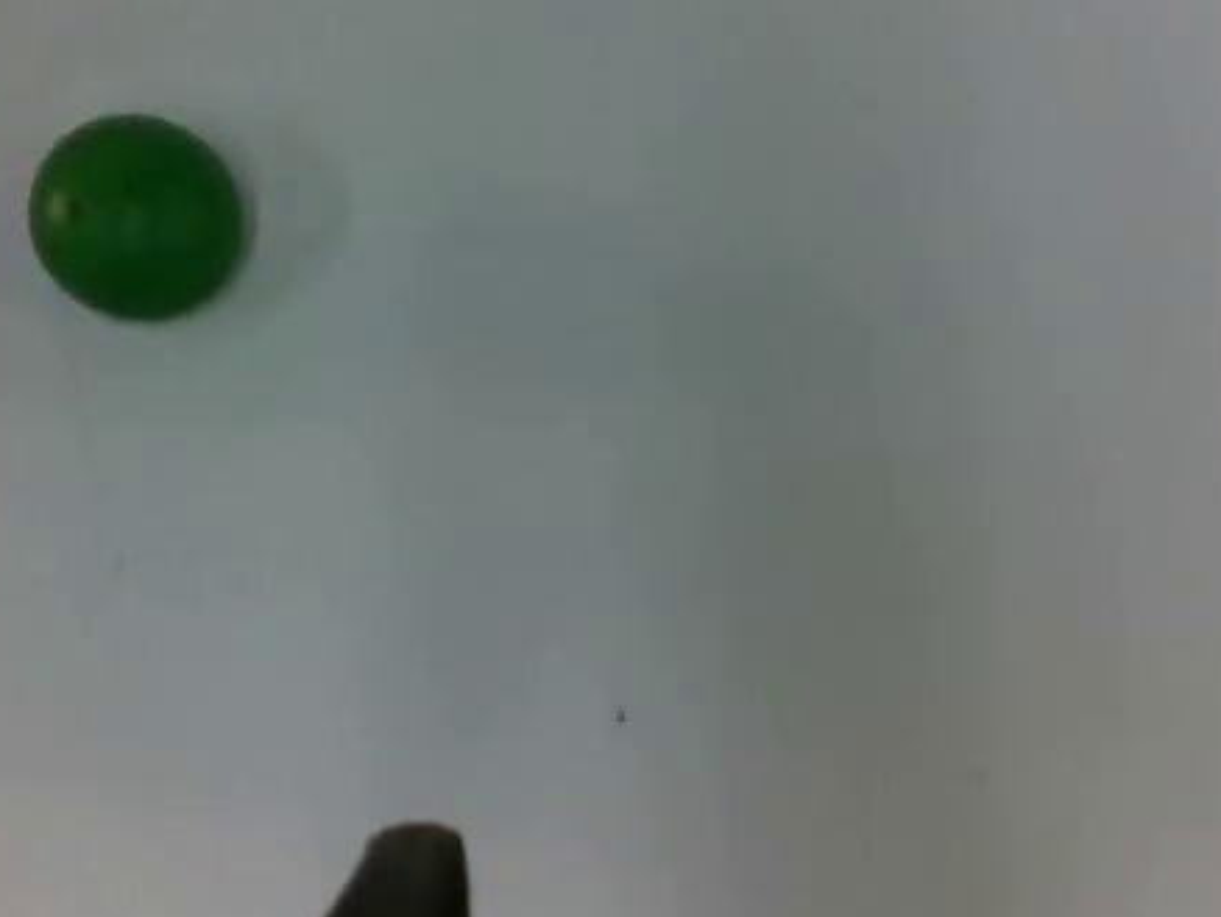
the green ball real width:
4.5 cm
